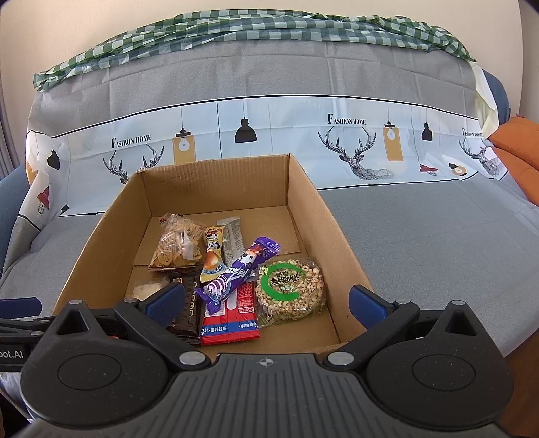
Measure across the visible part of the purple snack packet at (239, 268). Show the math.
Real span ≈ 11.3 cm
Endpoints: (204, 302), (270, 239)
Apparent span = √((270 − 204)² + (302 − 239)²) = 91 px
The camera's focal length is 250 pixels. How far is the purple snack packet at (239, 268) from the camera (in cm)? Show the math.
Depth = focal length × real span / apparent span = 250 × 11.3 / 91 = 31.0 cm
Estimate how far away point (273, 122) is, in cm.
63.6
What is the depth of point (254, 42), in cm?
55.6
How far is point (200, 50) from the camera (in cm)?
54.3
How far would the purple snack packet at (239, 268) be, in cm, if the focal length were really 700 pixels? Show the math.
Depth = focal length × real span / apparent span = 700 × 11.3 / 91 = 86.9 cm
